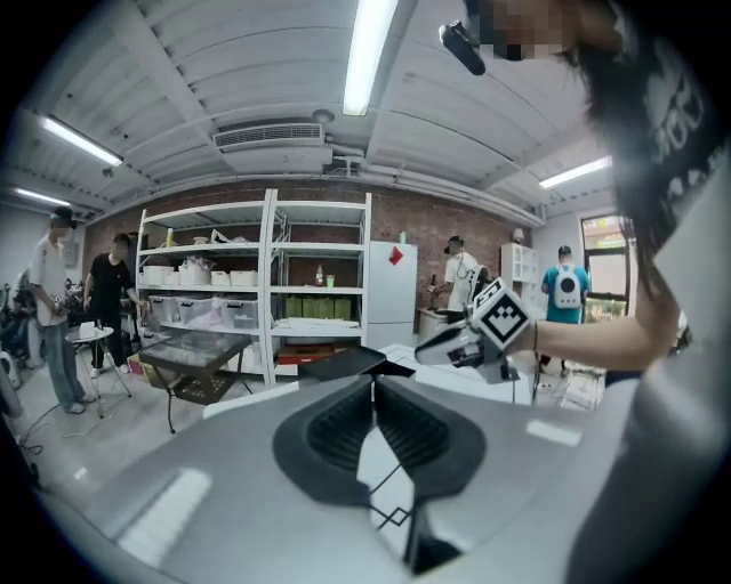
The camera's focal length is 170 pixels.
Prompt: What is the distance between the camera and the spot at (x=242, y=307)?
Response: It's roughly 147.8 cm from the lens.

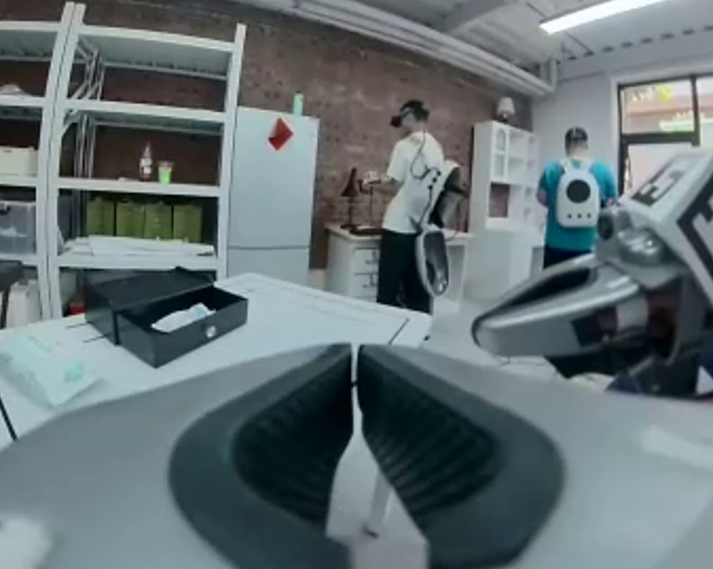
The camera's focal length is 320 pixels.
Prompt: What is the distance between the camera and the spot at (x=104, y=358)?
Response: It's roughly 47.7 cm from the lens.

